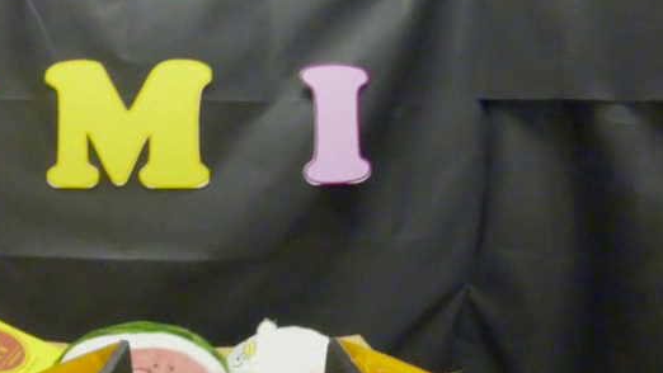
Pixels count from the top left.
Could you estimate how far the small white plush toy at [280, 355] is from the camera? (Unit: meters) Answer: Roughly 0.621 meters.
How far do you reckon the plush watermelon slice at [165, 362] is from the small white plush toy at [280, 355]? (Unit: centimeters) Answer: Roughly 18.6 centimeters.
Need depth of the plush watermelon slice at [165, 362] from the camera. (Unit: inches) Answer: Roughly 21.8 inches.
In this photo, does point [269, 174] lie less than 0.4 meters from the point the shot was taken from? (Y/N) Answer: N.
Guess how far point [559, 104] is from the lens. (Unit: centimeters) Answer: Roughly 85.6 centimeters.
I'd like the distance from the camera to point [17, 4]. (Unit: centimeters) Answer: Roughly 60.9 centimeters.
